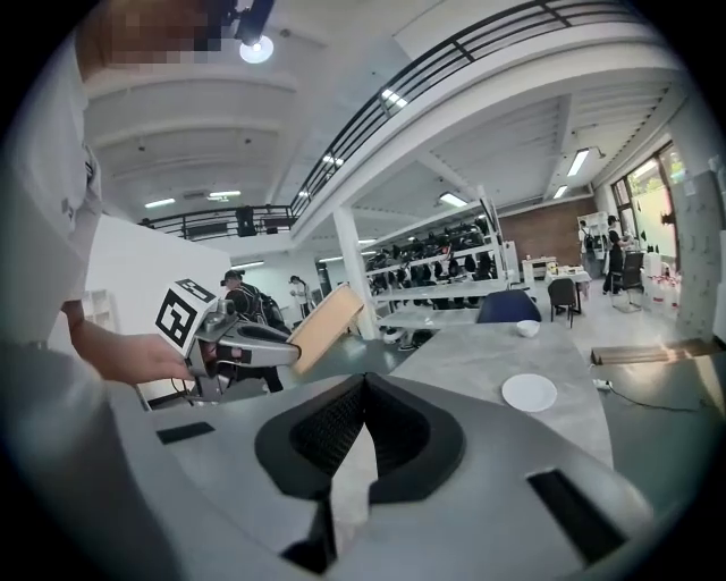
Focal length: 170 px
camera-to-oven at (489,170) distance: no oven in view
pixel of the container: (328,326)
